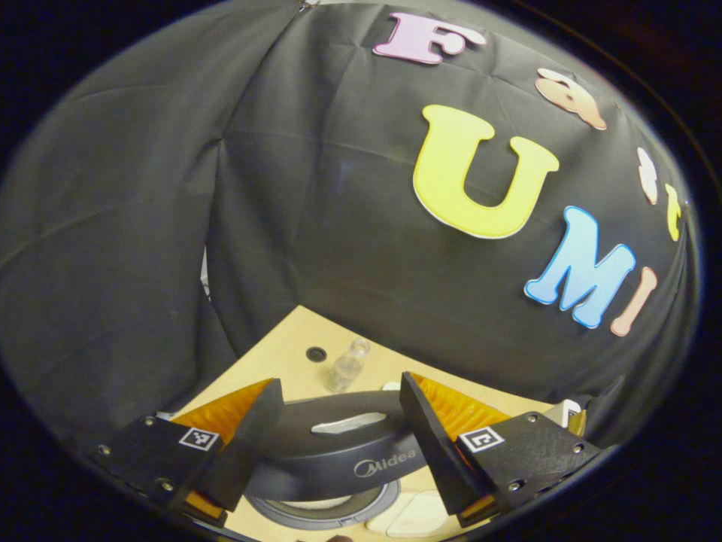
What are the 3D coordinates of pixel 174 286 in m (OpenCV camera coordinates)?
(-0.582, 0.051, 0.583)

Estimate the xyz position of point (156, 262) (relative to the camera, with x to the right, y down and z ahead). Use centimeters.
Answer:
(-58.1, -3.3, 49.9)

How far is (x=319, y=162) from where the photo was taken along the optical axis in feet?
1.820

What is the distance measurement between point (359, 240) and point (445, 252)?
223mm

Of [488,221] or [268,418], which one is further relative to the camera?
[488,221]

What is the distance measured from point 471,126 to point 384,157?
23.8 centimetres

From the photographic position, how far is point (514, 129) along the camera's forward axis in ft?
1.268

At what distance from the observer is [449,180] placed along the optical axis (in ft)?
1.619

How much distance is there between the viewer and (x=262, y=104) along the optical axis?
0.475 metres

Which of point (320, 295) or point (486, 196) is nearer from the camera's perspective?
point (486, 196)

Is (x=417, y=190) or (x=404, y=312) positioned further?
(x=404, y=312)

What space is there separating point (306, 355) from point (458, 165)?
26.57 inches

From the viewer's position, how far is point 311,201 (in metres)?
0.606

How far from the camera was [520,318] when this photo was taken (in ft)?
1.886

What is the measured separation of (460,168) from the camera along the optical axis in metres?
0.474

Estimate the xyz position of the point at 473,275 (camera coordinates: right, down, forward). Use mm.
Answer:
(292, 13, 574)

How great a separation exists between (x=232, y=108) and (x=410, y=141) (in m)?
0.530

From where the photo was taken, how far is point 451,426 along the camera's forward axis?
7.9cm

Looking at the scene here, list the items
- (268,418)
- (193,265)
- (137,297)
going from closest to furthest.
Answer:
(268,418) → (137,297) → (193,265)

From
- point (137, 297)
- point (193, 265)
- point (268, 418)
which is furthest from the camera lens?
point (193, 265)

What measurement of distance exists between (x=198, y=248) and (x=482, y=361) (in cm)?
99.8

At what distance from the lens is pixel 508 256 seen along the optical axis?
1.727ft

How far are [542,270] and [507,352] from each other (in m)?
0.317
